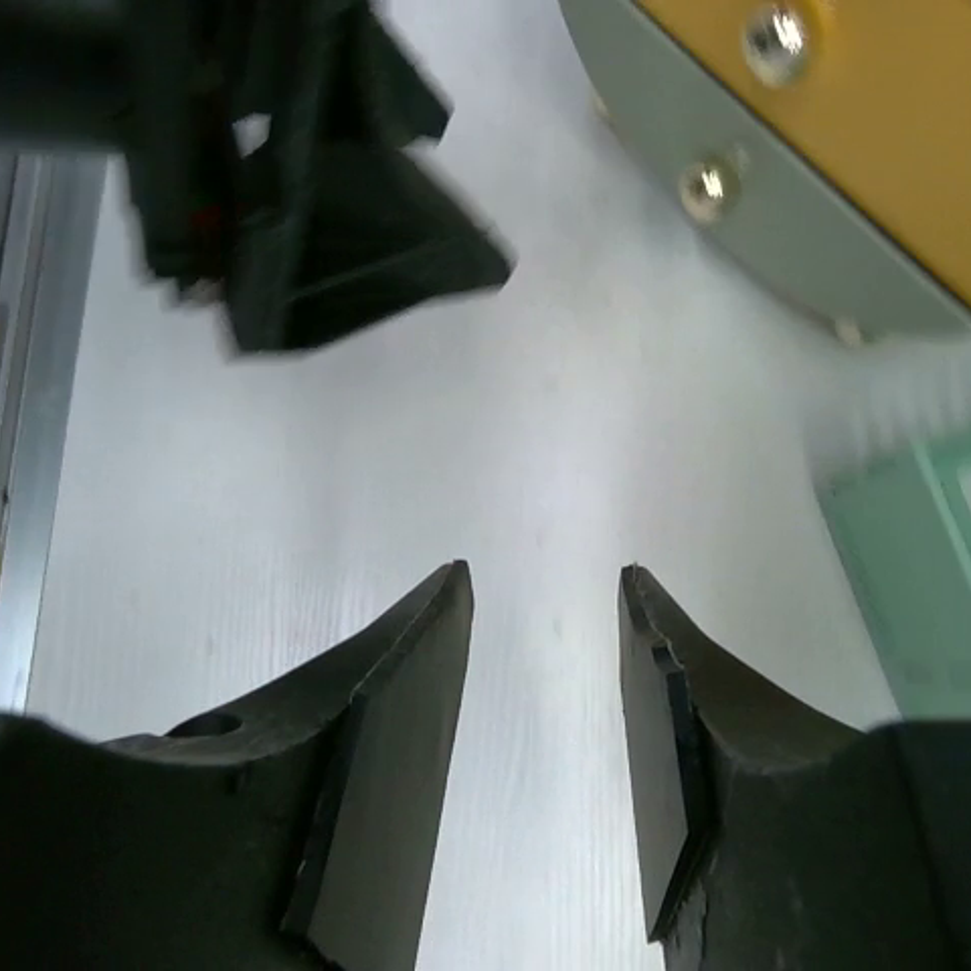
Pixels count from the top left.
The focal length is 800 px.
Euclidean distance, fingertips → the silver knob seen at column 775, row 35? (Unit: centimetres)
18.9

